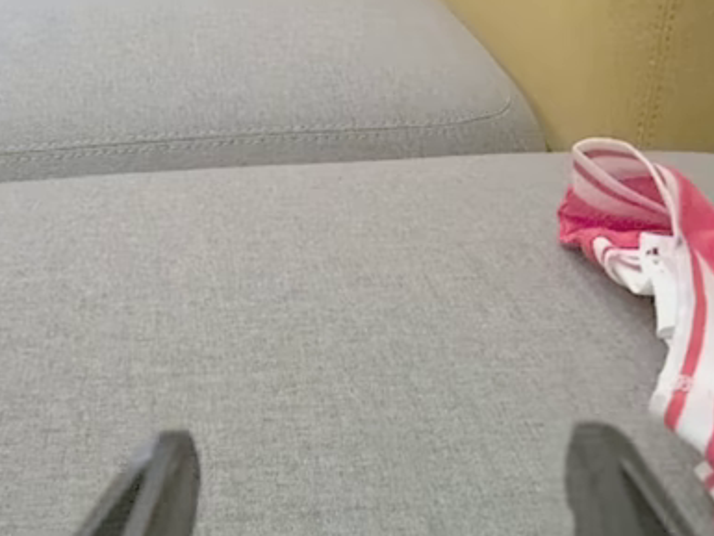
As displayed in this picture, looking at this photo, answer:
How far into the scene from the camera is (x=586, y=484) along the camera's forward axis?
0.10 meters

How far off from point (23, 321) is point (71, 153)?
317 millimetres

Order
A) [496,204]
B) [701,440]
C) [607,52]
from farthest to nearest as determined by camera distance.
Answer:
1. [607,52]
2. [496,204]
3. [701,440]

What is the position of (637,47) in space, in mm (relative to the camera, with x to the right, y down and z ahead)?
(180, -140, 604)

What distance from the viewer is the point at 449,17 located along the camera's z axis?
2.657ft

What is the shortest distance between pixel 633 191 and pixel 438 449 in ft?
0.47

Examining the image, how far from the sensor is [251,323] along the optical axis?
0.30 m

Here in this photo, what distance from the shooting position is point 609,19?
62.0cm

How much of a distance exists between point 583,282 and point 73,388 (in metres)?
0.18

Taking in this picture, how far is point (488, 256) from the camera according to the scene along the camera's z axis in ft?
1.14

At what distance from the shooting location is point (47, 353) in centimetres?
28.1

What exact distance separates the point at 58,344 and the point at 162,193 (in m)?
0.14

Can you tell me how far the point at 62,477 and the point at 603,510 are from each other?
0.18 meters

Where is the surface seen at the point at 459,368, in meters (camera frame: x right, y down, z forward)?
(0.031, 0.031, 0.278)

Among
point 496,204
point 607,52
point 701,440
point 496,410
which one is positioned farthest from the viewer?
point 607,52

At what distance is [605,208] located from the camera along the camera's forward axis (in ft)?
1.15

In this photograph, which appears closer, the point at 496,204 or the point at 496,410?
the point at 496,410

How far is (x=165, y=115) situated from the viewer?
607 millimetres

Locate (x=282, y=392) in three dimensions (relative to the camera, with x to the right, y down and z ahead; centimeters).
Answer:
(-2.2, 3.7, 26.6)

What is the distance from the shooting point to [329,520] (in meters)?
0.22

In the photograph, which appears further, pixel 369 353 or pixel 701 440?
pixel 369 353

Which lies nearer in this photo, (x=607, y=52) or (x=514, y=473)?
(x=514, y=473)

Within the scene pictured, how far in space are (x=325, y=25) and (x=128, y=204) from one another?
36.7 centimetres
